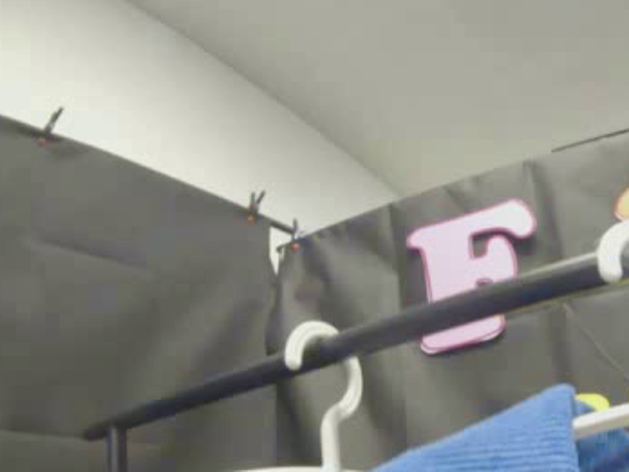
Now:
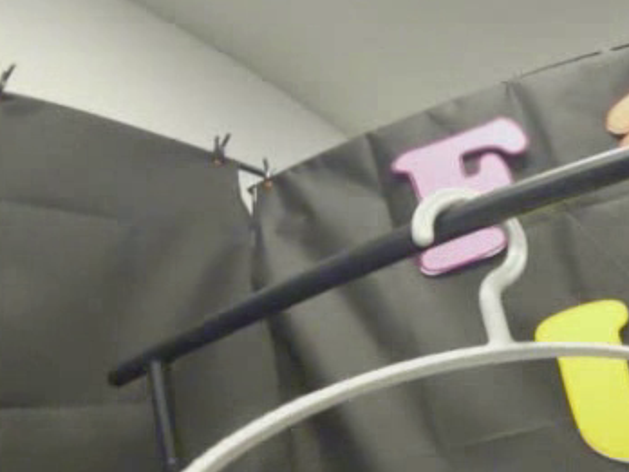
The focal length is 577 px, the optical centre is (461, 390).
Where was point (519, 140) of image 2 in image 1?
[527, 223]
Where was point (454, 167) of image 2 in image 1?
[463, 247]
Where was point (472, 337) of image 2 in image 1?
[454, 416]
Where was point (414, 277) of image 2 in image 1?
[414, 354]
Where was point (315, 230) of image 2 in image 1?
[329, 297]
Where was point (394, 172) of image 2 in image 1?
[408, 247]
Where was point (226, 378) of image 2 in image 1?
[227, 430]
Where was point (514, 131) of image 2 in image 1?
[523, 213]
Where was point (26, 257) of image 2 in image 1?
[54, 297]
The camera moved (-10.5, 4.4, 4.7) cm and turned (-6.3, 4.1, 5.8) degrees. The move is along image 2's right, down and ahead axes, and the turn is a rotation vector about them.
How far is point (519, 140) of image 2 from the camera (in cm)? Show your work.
Match in image 1: (527, 223)
Lens distortion: too large to triangulate
Estimated depth ≈ 103.5 cm
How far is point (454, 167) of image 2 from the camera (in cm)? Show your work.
Match in image 1: (463, 247)
Lens distortion: too large to triangulate
Estimated depth ≈ 110.0 cm
